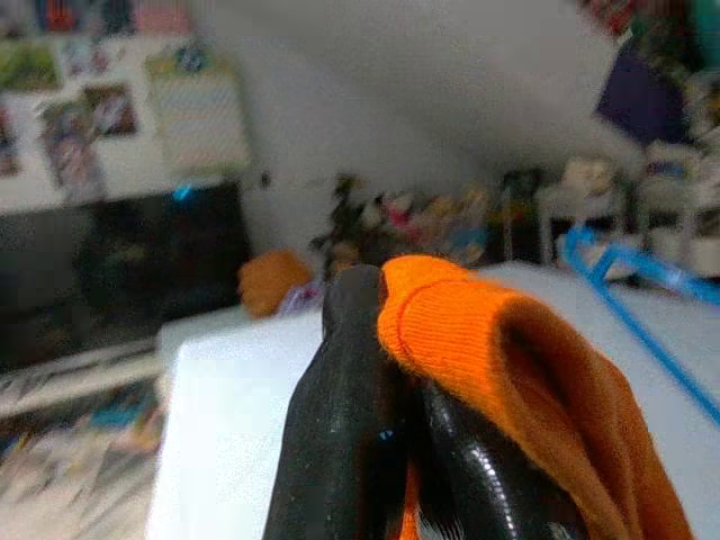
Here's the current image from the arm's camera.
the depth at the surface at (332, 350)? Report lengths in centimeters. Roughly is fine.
7
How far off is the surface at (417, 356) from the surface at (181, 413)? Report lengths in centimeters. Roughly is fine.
60
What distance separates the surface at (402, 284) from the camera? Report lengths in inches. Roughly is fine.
3
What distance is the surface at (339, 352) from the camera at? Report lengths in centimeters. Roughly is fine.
6
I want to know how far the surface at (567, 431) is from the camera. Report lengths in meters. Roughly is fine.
0.06
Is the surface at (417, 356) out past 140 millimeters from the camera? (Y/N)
N
